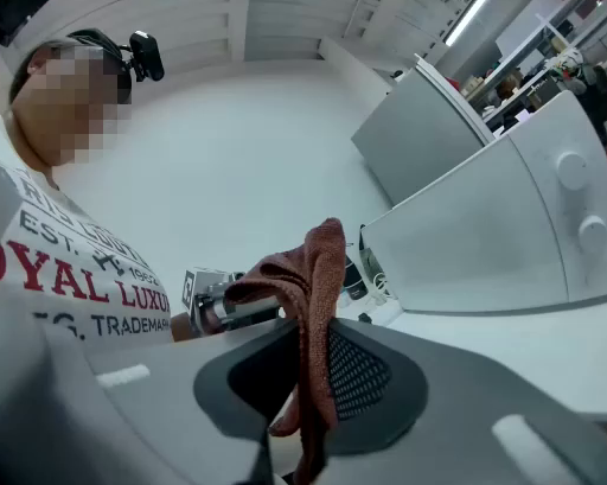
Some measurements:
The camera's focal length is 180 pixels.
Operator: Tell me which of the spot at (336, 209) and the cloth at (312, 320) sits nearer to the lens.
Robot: the cloth at (312, 320)
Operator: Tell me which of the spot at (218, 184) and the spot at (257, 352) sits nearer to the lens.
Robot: the spot at (257, 352)
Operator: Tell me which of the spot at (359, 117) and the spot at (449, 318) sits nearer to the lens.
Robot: the spot at (449, 318)
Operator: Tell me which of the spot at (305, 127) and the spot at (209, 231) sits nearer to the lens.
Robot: the spot at (209, 231)
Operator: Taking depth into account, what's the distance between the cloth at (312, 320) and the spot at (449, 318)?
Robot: roughly 37.7cm
